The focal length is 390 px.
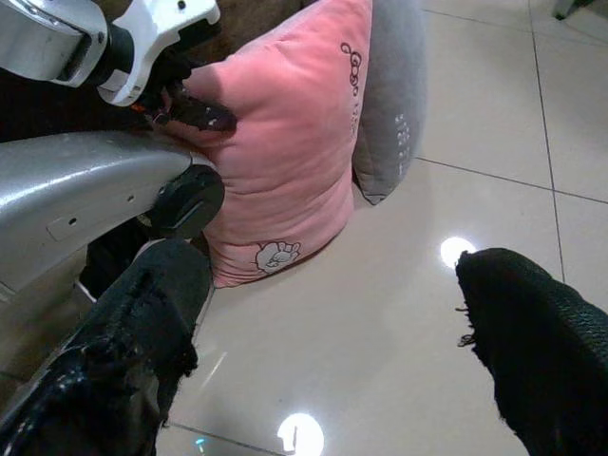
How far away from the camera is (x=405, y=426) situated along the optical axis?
0.53 metres

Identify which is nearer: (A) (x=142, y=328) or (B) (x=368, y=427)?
(A) (x=142, y=328)

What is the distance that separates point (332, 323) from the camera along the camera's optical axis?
60.1 centimetres

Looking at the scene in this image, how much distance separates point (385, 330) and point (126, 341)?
0.58 meters

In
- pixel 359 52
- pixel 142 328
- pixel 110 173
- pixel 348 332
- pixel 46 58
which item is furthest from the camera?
pixel 348 332

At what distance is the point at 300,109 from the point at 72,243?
0.26 meters

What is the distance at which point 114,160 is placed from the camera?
12.23 inches

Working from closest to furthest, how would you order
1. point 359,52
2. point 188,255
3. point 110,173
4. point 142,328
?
point 142,328, point 188,255, point 110,173, point 359,52

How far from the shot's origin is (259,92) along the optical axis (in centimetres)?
39.1

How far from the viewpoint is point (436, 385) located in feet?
1.84

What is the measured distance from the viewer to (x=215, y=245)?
1.877ft

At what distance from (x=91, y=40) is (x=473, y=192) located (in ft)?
2.24

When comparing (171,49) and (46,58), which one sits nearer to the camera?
(46,58)

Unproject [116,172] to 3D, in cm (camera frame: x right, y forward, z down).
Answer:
(-14.9, 30.9, -4.3)

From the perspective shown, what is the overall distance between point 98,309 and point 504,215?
2.561 ft

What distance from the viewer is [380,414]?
53.7 cm

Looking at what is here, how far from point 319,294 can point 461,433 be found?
27.2 cm

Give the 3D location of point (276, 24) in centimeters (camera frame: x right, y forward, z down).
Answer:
(-3.5, 52.1, -27.2)

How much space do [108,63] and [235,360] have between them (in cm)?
42.5

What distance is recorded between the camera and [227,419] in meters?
0.53

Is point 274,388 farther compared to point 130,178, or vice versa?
point 274,388

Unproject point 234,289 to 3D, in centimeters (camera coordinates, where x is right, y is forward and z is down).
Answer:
(-11.0, 62.2, 10.2)

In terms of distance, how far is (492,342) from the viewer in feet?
0.28
